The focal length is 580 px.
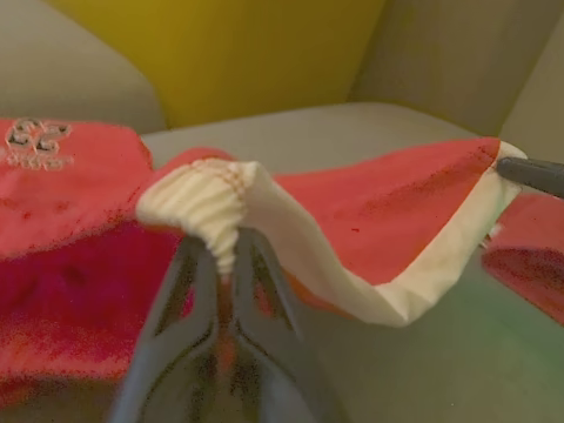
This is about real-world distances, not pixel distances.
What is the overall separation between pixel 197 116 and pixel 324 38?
20.1 cm

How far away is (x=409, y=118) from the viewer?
2.350 ft

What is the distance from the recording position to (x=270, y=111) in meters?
0.758

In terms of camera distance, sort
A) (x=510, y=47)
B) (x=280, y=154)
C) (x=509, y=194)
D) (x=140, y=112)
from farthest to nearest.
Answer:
(x=510, y=47) > (x=140, y=112) > (x=280, y=154) > (x=509, y=194)

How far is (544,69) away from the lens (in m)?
0.988

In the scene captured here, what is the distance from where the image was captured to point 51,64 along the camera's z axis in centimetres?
56.9

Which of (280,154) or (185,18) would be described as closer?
(280,154)

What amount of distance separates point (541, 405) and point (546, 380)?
2.4 centimetres

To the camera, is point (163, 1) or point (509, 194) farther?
point (163, 1)

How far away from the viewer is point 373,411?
0.255m

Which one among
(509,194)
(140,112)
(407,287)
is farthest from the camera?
(140,112)

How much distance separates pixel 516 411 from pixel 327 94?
2.013 ft

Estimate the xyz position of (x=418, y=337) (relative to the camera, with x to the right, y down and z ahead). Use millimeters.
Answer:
(70, 65, 308)

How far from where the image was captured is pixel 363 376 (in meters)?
0.271

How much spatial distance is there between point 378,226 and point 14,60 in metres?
0.427

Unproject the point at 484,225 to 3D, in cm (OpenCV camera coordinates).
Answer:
(10.2, 0.7, 30.3)

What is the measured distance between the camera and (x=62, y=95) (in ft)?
1.814

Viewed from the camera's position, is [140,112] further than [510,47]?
No

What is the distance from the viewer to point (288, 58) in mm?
724

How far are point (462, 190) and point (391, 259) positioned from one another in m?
0.071

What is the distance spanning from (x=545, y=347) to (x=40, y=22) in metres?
0.621

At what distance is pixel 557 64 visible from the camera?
3.198 feet

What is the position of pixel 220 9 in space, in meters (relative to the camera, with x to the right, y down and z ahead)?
(-0.070, -0.229, 0.642)
